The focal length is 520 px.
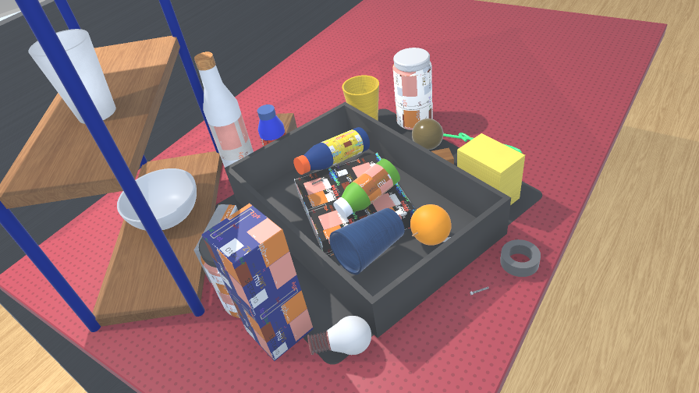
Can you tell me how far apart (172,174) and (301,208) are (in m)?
0.23

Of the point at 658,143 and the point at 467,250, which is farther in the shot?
the point at 658,143

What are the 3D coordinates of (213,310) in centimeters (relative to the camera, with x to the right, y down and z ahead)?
(-19.6, 16.4, 74.5)

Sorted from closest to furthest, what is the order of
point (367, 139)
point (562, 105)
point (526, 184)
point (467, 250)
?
point (467, 250)
point (526, 184)
point (367, 139)
point (562, 105)

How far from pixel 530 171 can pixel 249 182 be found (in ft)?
1.58

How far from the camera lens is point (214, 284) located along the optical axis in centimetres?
68.5

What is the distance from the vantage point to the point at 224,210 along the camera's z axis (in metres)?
0.78

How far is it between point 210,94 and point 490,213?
488 mm

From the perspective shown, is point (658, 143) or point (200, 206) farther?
point (658, 143)

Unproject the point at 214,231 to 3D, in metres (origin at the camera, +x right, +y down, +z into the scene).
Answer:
(-0.151, 0.039, 0.579)

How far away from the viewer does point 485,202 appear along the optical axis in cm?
76.9

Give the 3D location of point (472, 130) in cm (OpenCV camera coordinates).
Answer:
(23.2, -12.5, 97.8)

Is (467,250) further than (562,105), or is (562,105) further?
(562,105)

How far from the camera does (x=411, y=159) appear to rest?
871 mm

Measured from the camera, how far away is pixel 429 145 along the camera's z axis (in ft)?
3.02

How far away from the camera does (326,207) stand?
0.81 meters

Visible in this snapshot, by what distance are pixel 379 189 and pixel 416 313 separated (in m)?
0.19

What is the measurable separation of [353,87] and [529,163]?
1.178 ft

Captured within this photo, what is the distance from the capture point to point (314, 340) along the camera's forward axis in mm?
648

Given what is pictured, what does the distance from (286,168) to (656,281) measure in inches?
43.33

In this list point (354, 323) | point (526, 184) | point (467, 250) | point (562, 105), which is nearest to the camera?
point (354, 323)

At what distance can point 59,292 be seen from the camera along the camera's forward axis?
0.68 m

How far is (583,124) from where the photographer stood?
0.95 meters
